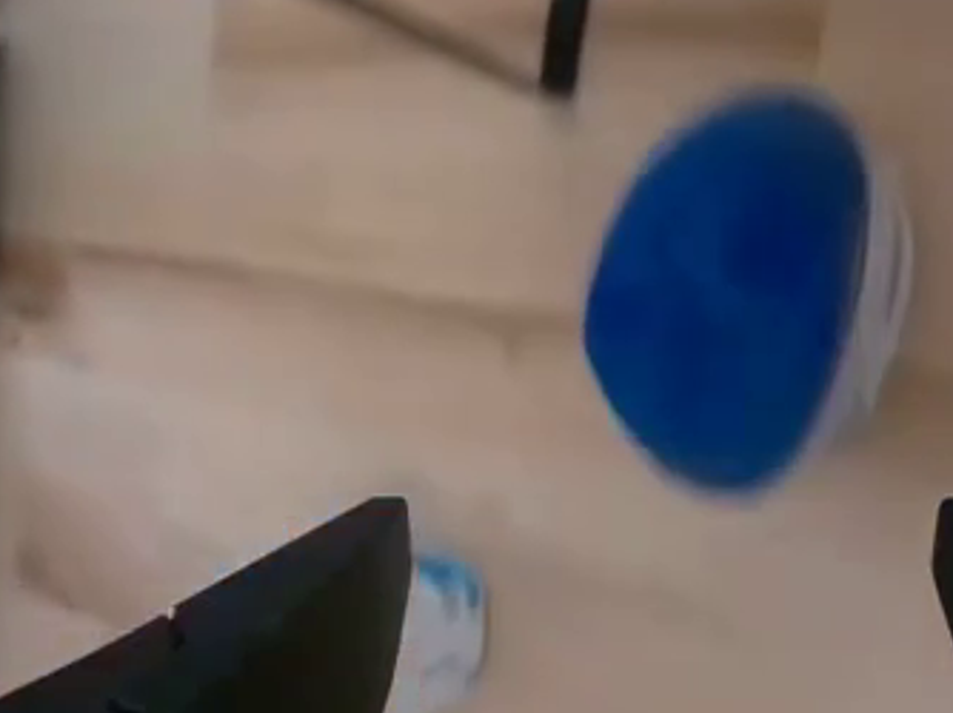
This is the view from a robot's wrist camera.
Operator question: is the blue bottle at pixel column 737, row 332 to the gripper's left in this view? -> No.
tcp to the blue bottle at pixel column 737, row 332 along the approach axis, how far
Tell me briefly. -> 1.4 in along the approach axis.
